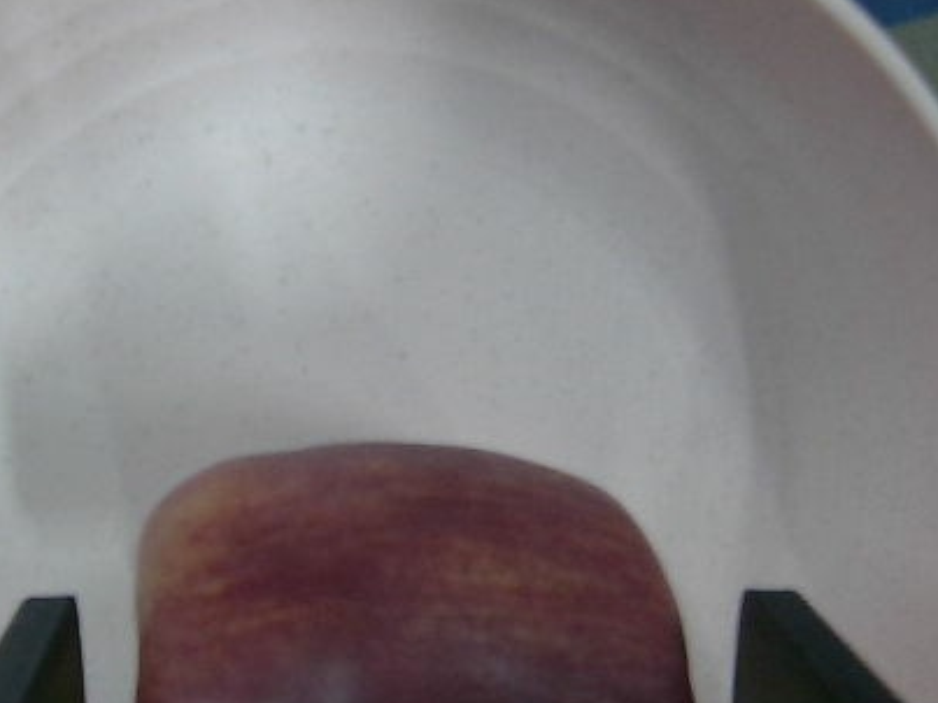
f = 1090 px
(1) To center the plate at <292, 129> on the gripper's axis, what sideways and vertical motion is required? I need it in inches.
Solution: 0.7 to the left / 2.8 up
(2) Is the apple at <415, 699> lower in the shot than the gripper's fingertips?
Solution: yes
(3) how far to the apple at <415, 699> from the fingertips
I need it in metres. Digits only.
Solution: 0.043
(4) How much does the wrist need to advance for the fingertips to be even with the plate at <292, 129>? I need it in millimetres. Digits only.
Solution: 12
